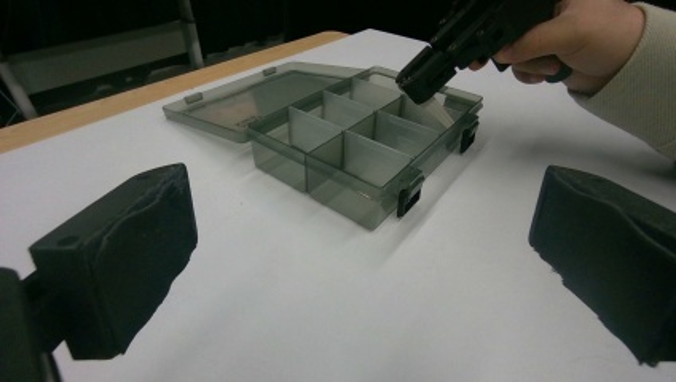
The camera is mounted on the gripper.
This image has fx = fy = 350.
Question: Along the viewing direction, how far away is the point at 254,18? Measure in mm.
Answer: Approximately 2275 millimetres

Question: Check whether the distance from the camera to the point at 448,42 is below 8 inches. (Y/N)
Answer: N

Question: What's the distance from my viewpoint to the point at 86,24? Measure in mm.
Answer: Approximately 1654 millimetres

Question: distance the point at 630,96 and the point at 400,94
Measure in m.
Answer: Approximately 0.187 metres

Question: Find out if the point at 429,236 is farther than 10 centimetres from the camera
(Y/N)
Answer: Y

